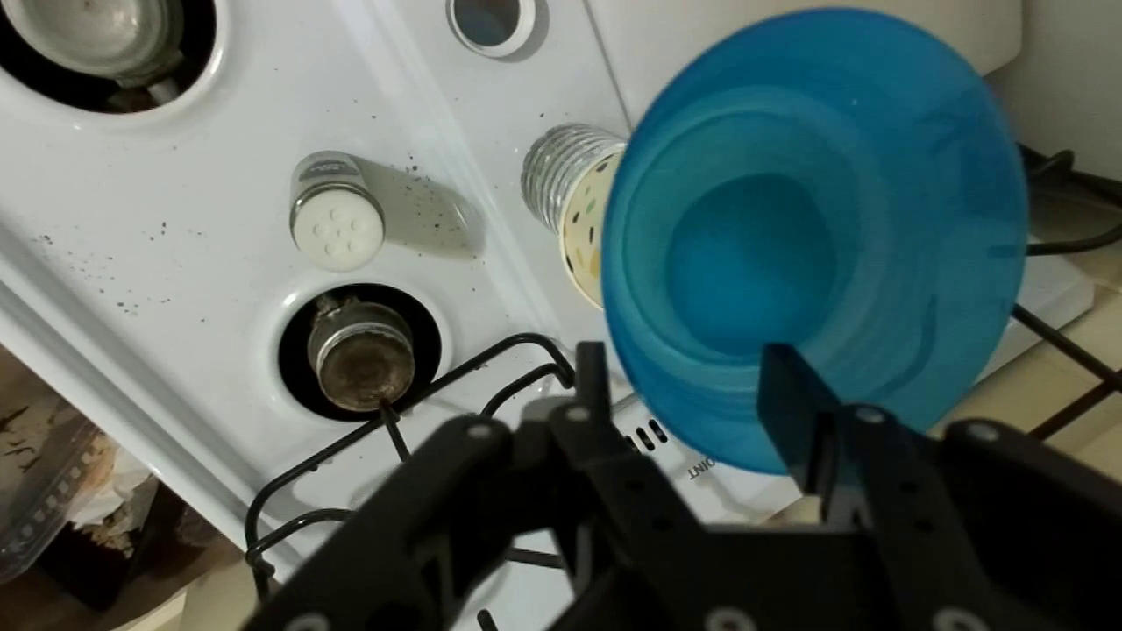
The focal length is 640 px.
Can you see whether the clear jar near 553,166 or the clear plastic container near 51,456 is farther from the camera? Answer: clear plastic container
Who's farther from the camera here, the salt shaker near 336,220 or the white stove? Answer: white stove
